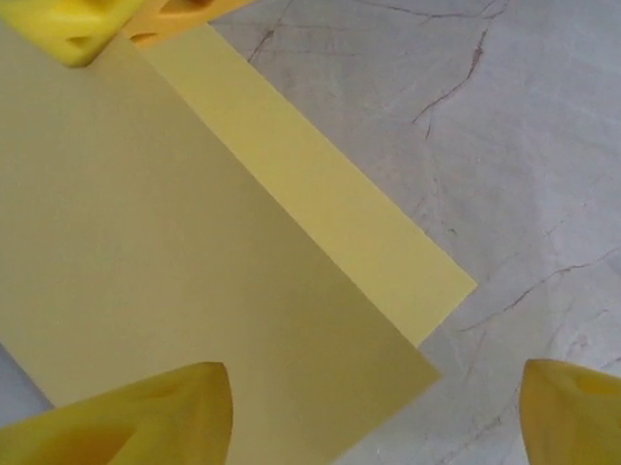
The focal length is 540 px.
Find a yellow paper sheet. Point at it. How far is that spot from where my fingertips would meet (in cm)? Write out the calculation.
Where the fingertips would meet: at (374, 390), depth ≈ 9.3 cm
Yellow paper sheet: at (125, 243), depth ≈ 10.5 cm
Forward = object depth - fingertip depth = 10.5 - 9.3 = 1.2 cm
Right of the fingertips ≈ -4.9 cm
Down from the fingertips ≈ -2.4 cm
Total distance = sqrt(forward^2 + right^2 + down^2) = sqrt(1.2^2 + (-4.9)^2 + (-2.4)^2) = 5.6 cm
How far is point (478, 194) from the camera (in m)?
0.13
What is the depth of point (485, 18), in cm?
13.7
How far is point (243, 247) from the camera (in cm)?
9.5
